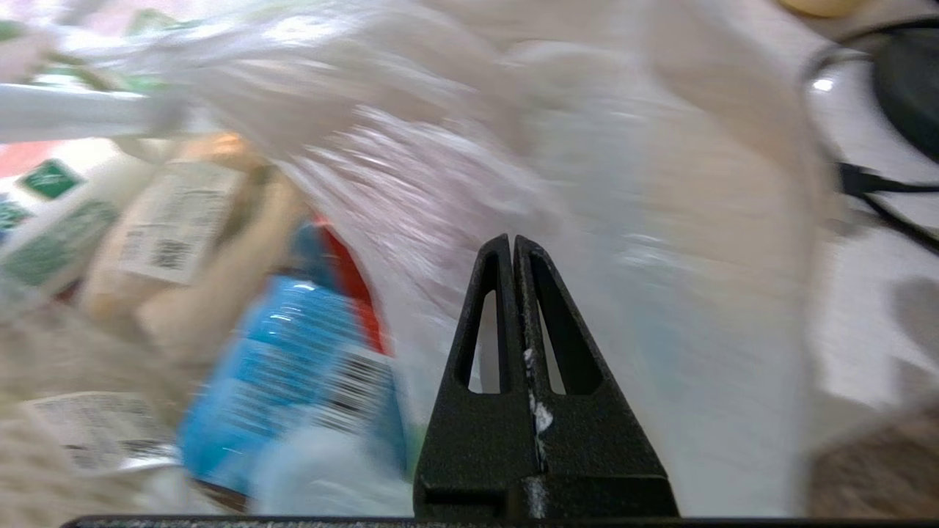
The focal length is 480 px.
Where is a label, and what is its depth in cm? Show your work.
Pixel: (174, 232)
Edges: (153, 276), (206, 162)
Size in pixels = √((206 - 153)² + (276 - 162)²) = 126 px
Physical size ≈ 6.2 cm
Depth = focal length × physical size / size in pixels = 480 × 6.2 / 126 = 23.6 cm
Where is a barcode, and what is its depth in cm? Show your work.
Pixel: (356, 383)
Edges: (341, 430), (368, 352)
Size in pixels = √((368 - 341)² + (430 - 352)²) = 83 px
Physical size ≈ 2.6 cm
Depth = focal length × physical size / size in pixels = 480 × 2.6 / 83 = 15.0 cm
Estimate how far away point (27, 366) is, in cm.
21.0
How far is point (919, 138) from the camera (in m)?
0.293
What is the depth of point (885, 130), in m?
0.304
